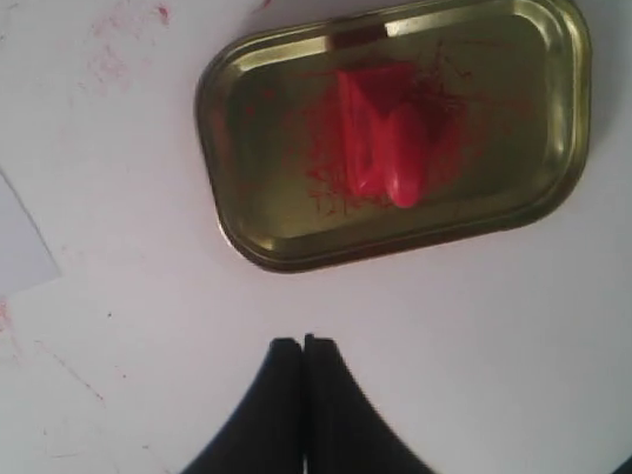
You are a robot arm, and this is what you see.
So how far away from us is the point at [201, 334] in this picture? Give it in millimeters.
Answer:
228
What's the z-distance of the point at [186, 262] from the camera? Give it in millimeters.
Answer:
217
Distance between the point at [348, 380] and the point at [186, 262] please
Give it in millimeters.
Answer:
132
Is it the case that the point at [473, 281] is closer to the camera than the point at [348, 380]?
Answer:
nope
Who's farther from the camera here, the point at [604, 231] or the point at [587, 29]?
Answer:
point at [604, 231]
